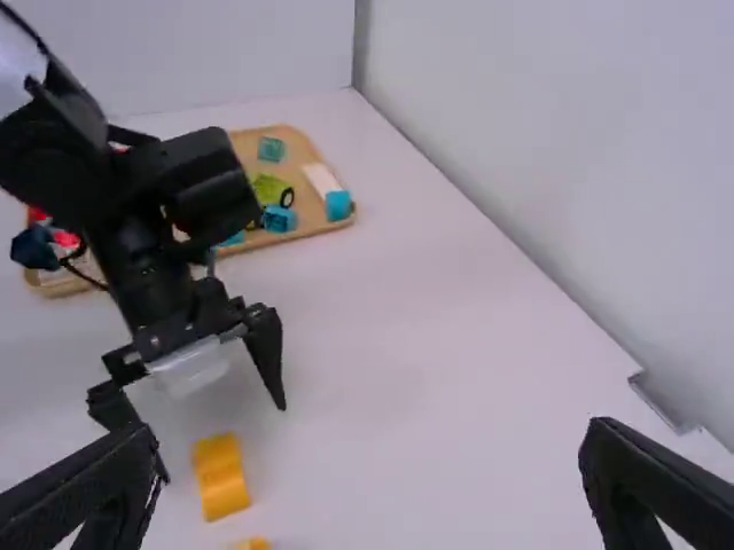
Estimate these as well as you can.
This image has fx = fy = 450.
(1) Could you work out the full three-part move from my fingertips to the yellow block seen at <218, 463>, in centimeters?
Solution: left: 11.3, down: 19.6, forward: 17.0
